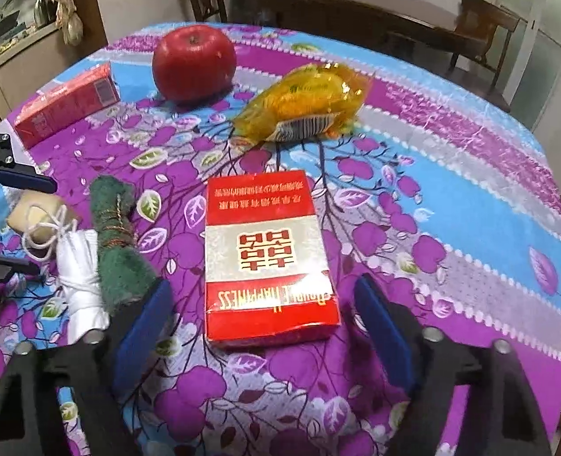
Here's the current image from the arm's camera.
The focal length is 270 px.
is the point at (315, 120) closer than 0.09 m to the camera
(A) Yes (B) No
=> B
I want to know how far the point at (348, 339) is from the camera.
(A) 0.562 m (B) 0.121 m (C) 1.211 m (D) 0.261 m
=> B
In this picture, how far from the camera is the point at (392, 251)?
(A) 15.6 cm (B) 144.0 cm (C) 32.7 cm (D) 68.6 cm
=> A
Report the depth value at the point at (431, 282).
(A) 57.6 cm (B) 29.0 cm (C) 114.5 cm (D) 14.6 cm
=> D
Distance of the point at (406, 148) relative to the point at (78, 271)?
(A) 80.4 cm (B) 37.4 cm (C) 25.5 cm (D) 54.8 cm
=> C
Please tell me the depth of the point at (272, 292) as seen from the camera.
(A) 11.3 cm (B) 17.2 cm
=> A
